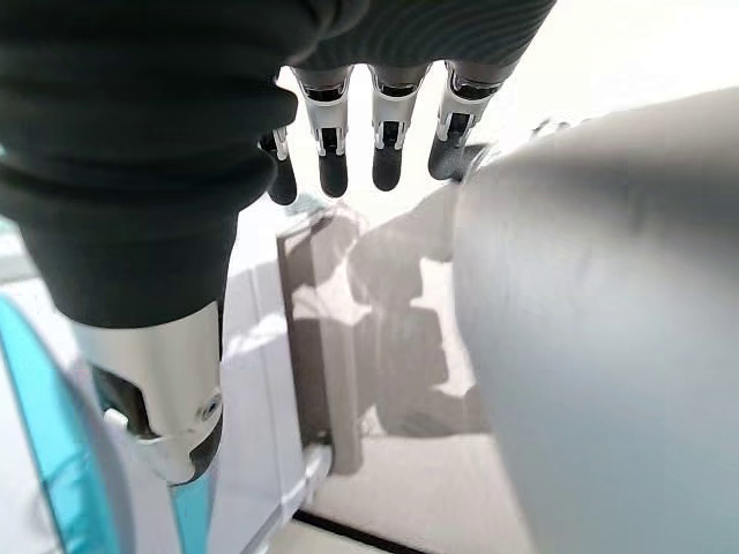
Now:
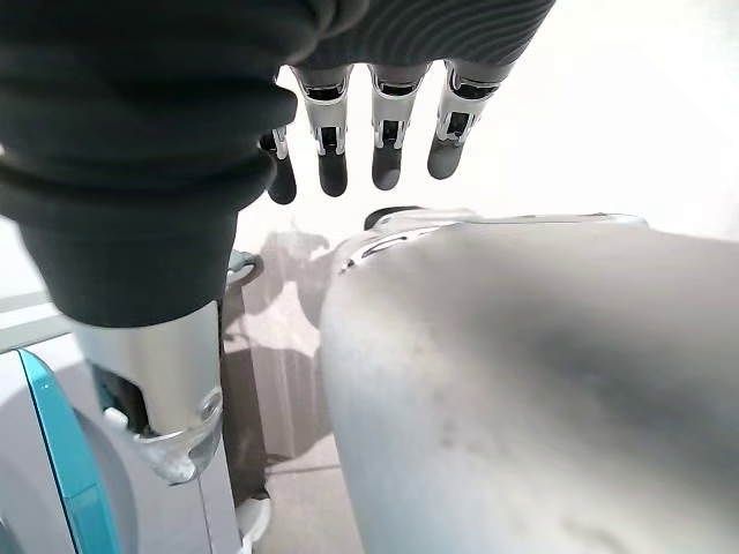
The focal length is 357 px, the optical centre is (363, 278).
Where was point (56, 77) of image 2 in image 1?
on the gripper
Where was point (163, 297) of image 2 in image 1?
on the gripper
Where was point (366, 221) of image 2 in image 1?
hidden
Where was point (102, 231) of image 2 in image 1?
on the gripper
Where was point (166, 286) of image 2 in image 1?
on the gripper
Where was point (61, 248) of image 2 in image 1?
on the gripper
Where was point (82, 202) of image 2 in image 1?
on the gripper
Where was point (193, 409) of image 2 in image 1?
on the gripper
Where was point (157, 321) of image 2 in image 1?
on the gripper
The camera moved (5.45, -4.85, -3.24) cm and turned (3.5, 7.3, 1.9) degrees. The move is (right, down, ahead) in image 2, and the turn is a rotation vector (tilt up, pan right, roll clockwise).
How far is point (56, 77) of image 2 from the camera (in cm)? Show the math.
In image 1: it moves with the camera, so can't triangulate
Depth by eye ≈ 3.9 cm
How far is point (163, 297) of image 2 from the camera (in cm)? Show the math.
In image 1: it moves with the camera, so can't triangulate
Depth by eye ≈ 5.5 cm
